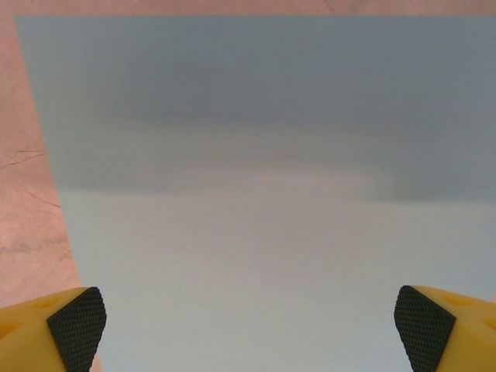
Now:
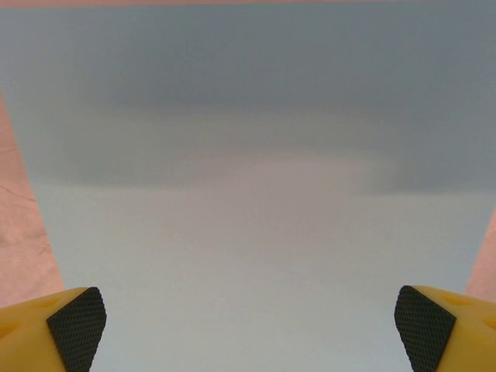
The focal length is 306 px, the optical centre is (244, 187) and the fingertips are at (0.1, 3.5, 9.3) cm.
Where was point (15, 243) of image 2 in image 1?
[36, 248]
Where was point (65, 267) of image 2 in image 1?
[84, 274]
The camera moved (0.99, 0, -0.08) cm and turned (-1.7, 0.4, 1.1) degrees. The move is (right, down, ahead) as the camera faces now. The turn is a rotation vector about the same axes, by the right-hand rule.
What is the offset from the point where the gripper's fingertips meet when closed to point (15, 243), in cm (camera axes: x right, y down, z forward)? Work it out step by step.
In image 1: (36, 248)
Lens distortion: small
Corrected for the turn = (36, 248) rotated by (1.7, -0.4, -1.1) degrees = (35, 243)
Parallax in x = 35 − 15 = 20 px
Pixels from centre = 35 − 244 = -209 px
Depth = (focal length × move right − pixels from centre × move ahead) / parallax = (306 × 0.99 − (-209) × (-0.08)) / 20 = (302.94 − 16.72) / 20 = 286.22 / 20 = 14.3 cm
Right of the camera ≈ -10.9 cm
Down from the camera ≈ 2.7 cm
Offset = (right, down, depth) − fingertips = (-10.9, 2.7, 14.3) − (0.1, 3.5, 9.3) = (-11.0, -0.8, 5.0) cm
Is that point where the fingertips would close? no
